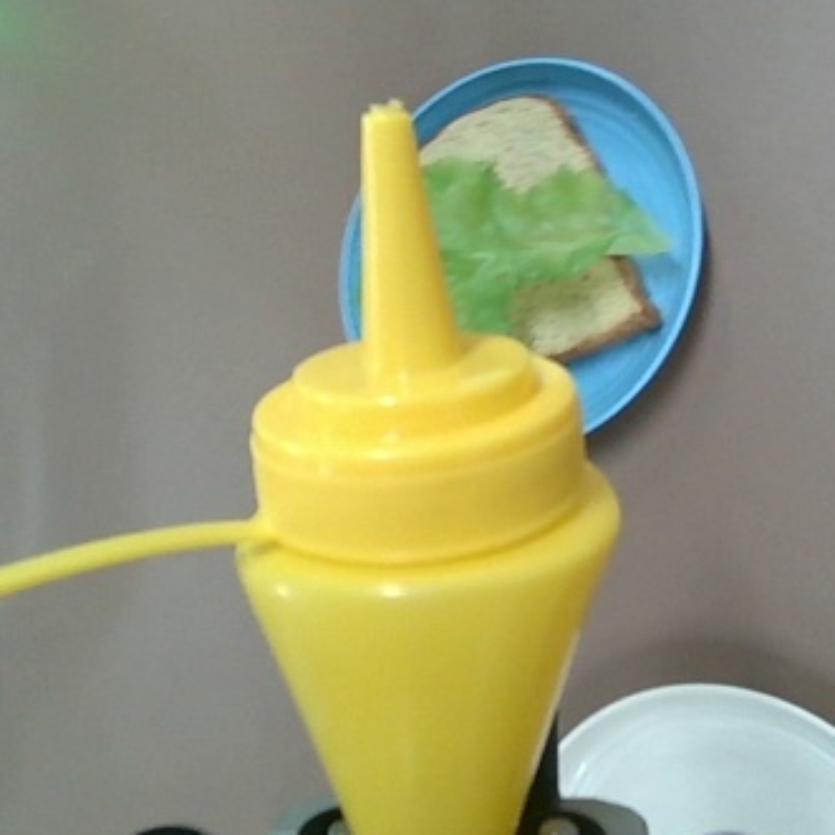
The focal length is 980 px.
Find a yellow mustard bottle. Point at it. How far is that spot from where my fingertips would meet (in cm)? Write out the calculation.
Where the fingertips would meet: pixel (482, 763), depth ≈ 16.4 cm
Yellow mustard bottle: pixel (435, 505), depth ≈ 9.9 cm
Ahead = object depth - fingertip depth = 9.9 - 16.4 = -6.5 cm
Right of the fingertips ≈ 0.0 cm
Down from the fingertips ≈ -5.0 cm
Distance = sqrt(ahead^2 + right^2 + down^2) = sqrt((-6.5)^2 + 0.0^2 + (-5.0)^2) = 8.2 cm
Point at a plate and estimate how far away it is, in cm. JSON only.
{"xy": [705, 758], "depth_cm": 42.3}
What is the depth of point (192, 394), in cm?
58.6
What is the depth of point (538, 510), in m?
0.103
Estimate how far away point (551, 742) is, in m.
0.138
